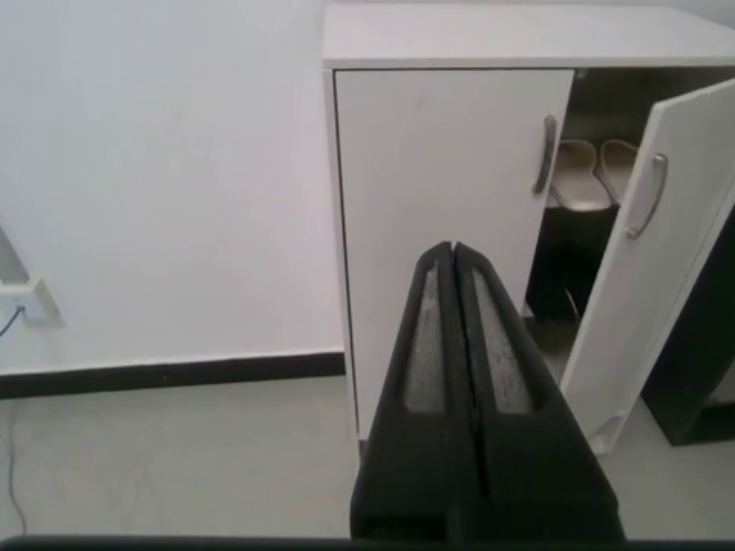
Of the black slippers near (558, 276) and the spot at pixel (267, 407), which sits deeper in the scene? The spot at pixel (267, 407)
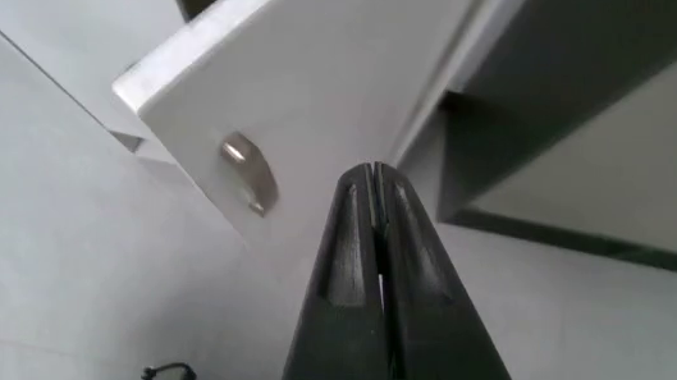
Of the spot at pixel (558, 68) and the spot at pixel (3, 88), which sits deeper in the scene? The spot at pixel (3, 88)
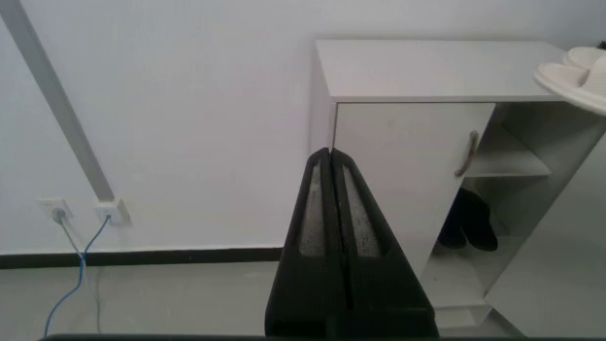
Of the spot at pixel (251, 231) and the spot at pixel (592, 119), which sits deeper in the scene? The spot at pixel (251, 231)
